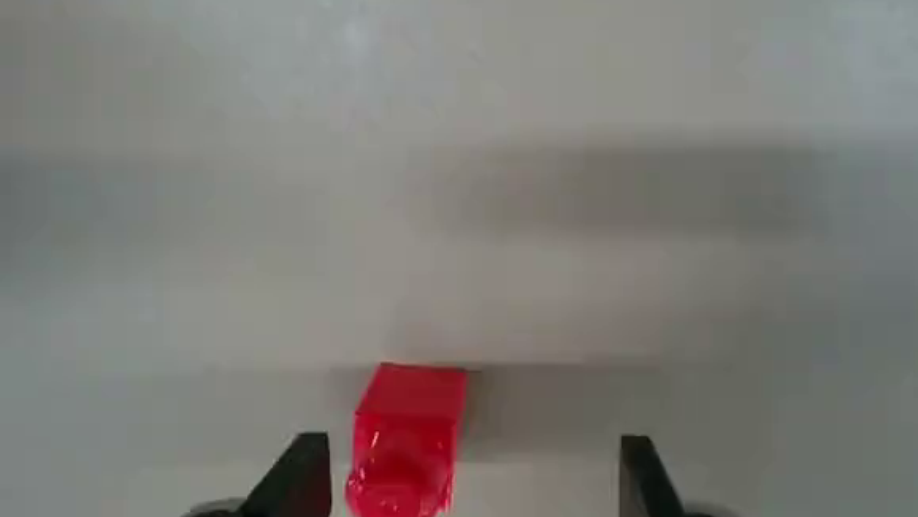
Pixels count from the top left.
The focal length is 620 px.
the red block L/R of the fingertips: Left.
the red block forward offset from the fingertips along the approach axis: 1 centimetre.
